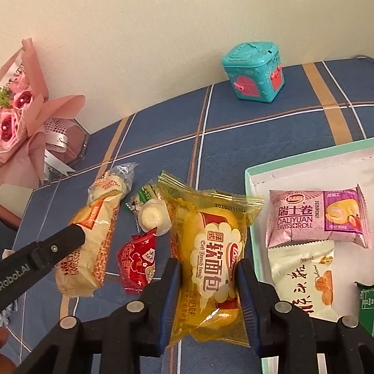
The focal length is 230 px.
1. In terms of depth, which comes first from the camera: the yellow soft bread pack seen at (212, 258) or the cream jelly cup seen at (151, 216)? Return JSON.
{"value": "yellow soft bread pack"}
2. Using depth, how far is pixel (52, 236) from the yellow soft bread pack seen at (212, 258)? Use centimetres. Return JSON.
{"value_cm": 11.4}
3. camera to the red candy pack seen at (137, 264) distance pls
Use centimetres. Return JSON.
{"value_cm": 25.1}
4. Give me the range from the camera to pixel (223, 206). Use centimetres. Return JSON.
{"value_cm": 13.0}
5. Hey, which is nearer the camera, the pink Swiss roll pack seen at (316, 218) or pixel (336, 340)? Return JSON.
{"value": "pixel (336, 340)"}
6. Are the camera and pixel (294, 300) separated by more than 10 centimeters? Return JSON.
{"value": true}
